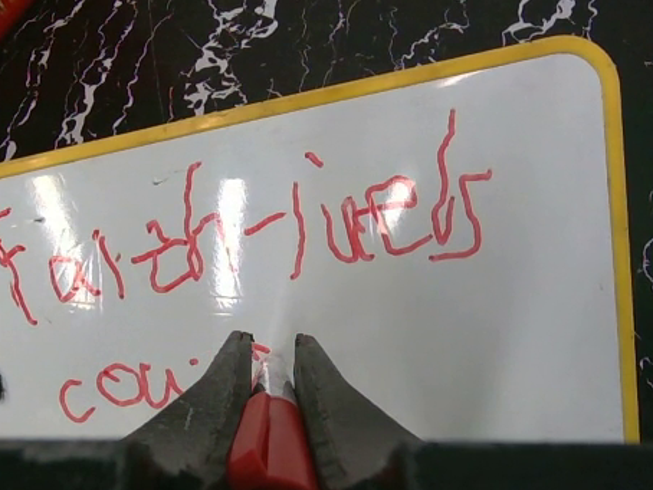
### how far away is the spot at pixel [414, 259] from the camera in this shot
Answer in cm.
Approximately 22.3 cm.

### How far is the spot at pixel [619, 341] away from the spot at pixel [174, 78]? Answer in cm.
approx 36.0 cm

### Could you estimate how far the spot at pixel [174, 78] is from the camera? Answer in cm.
Around 44.2 cm.

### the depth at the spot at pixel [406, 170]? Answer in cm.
It's 21.7 cm away.

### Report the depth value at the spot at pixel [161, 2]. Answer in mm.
Roughly 486 mm.

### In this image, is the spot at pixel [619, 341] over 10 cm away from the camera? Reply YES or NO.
YES

